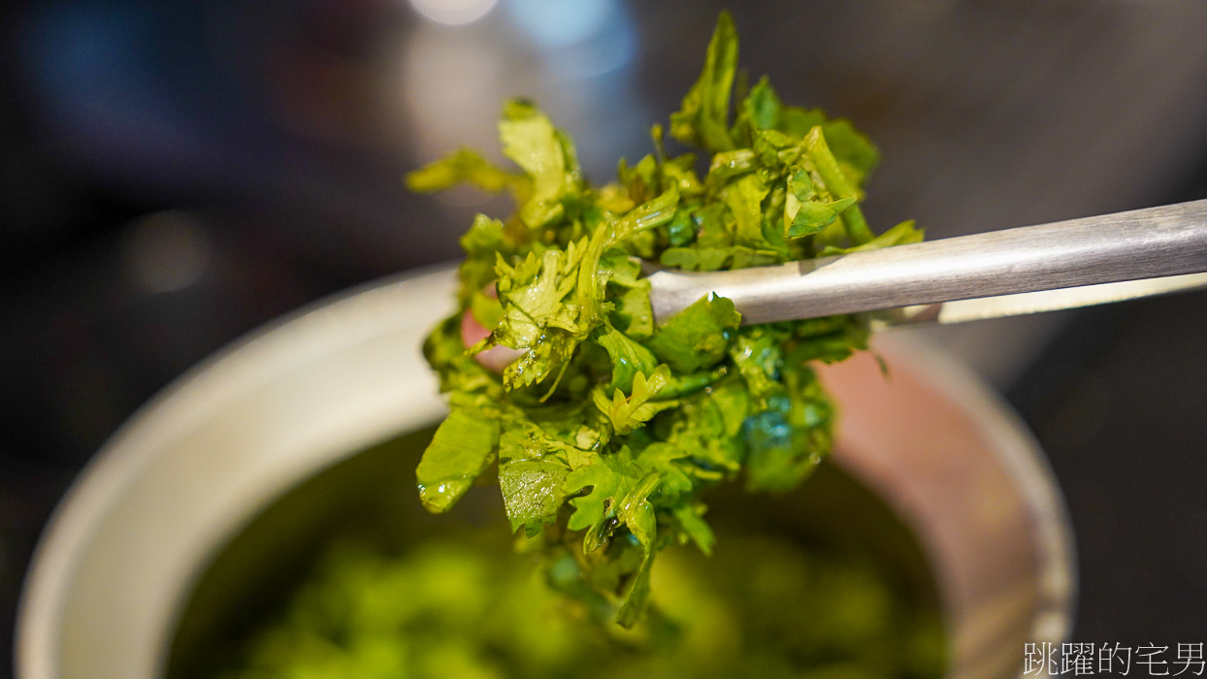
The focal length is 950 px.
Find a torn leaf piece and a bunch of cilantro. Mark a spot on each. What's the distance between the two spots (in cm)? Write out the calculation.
Torn leaf piece: at (455, 457), depth ~ 14.4 cm
Bunch of cilantro: at (602, 346), depth ~ 14.4 cm
Difference in the image plane ~ 2.8 cm
Depth difference = 14.4 - 14.4 = 0.0 cm
Straight-line distance = sqrt(difference in the image plane**2 + depth difference**2) = sqrt(2.8**2 + 0.0**2) = 2.8 cm
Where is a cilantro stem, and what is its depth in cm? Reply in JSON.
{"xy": [837, 186], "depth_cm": 14.5}
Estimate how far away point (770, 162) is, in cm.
14.7
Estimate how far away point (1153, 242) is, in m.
0.13
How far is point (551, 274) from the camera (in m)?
0.14
